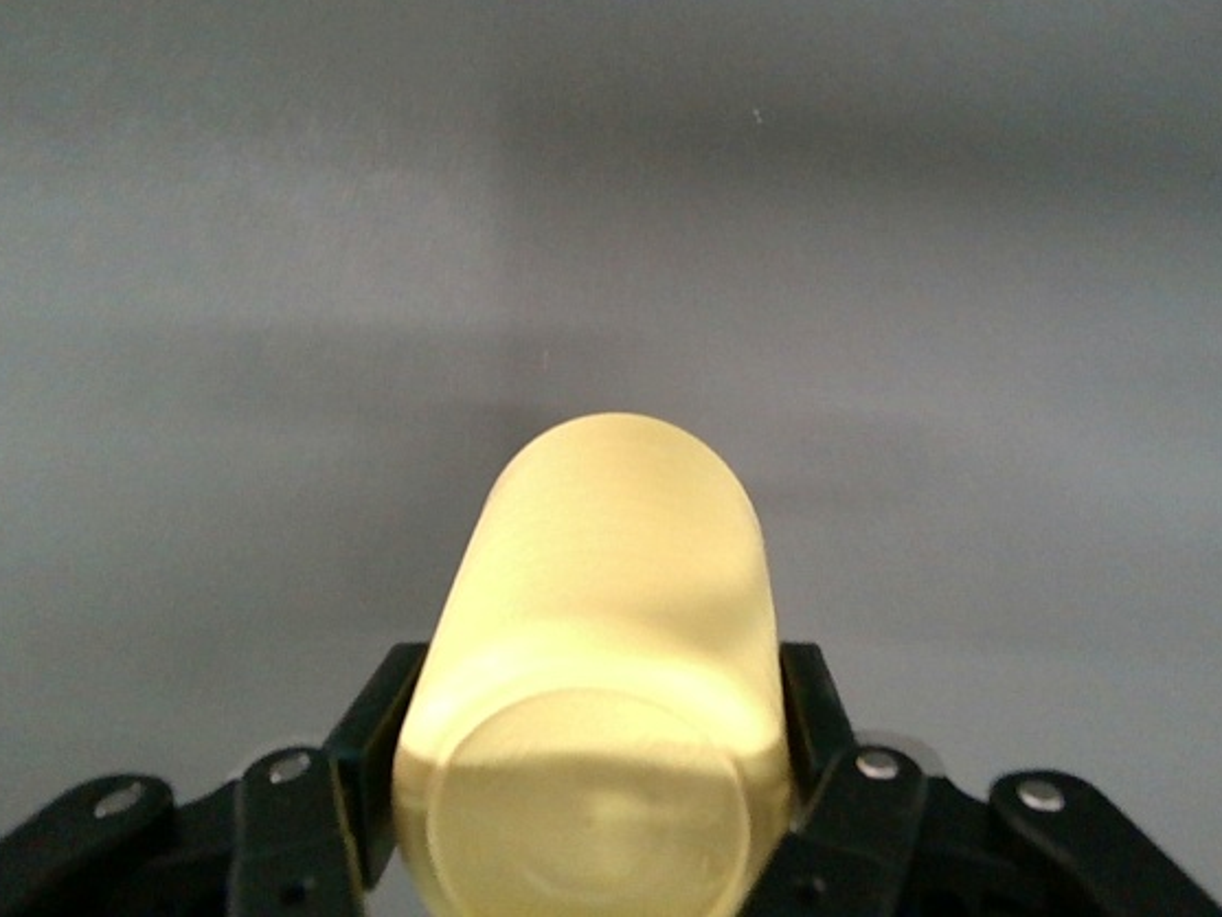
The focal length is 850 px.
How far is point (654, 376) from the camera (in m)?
0.303
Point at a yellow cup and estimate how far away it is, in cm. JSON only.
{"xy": [591, 762], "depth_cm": 11.8}
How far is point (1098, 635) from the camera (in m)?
0.318
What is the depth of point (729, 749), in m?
0.118
